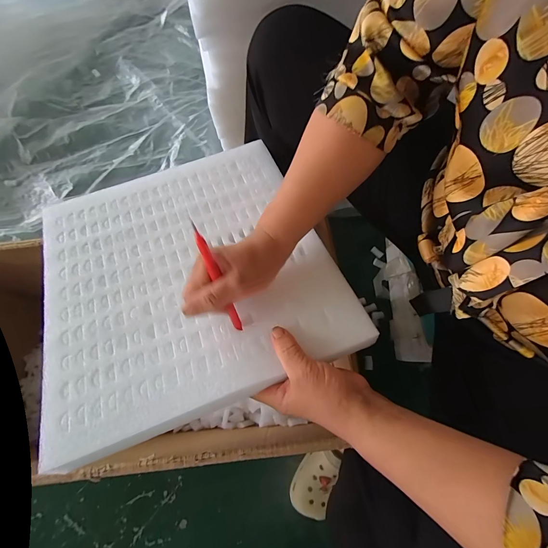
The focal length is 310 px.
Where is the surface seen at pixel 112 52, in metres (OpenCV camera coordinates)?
(-0.553, -0.759, 1.047)

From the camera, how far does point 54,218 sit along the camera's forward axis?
1.403 ft

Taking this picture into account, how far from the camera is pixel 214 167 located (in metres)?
0.456

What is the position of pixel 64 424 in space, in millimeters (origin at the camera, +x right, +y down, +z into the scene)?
(-197, 141, 287)

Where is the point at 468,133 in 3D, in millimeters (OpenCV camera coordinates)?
(135, -98, 212)

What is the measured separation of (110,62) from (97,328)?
1.089 metres

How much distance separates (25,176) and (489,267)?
3.738ft

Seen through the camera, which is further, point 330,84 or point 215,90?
point 215,90

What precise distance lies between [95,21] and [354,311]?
4.494 feet

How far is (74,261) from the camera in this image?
39.3 centimetres

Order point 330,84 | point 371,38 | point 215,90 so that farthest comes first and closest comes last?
1. point 215,90
2. point 330,84
3. point 371,38

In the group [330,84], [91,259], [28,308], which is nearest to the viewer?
[330,84]

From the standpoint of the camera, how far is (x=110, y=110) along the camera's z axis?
95.5 centimetres

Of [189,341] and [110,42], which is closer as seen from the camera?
[189,341]

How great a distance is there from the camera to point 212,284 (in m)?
0.287

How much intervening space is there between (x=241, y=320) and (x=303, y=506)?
454 mm

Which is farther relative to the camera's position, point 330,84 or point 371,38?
point 330,84

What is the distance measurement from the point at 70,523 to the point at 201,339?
62.0 centimetres

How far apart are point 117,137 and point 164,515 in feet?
3.240

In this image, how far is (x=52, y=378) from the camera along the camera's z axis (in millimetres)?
313

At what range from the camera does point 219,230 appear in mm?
405

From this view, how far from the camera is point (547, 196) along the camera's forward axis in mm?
171

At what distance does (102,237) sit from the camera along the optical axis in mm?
411
